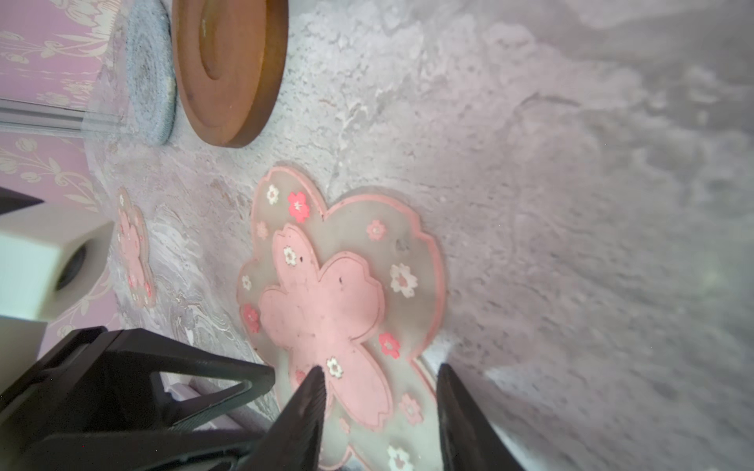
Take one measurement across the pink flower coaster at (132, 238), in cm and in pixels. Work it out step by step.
Actual size ≈ 15.1 cm
Opposite edges: (122, 187), (145, 306)
Size in the image = sqrt((145 - 122)^2 + (306 - 187)^2) = 121 px
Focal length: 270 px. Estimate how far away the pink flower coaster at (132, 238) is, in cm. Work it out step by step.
Depth = focal length * actual size / size in the image = 270 * 15.1 / 121 = 33.7 cm
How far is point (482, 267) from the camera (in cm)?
8.2
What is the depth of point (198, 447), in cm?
10.9
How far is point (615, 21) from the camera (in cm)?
5.9
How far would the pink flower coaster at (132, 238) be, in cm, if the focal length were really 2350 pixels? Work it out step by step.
Depth = focal length * actual size / size in the image = 2350 * 15.1 / 121 = 293.3 cm
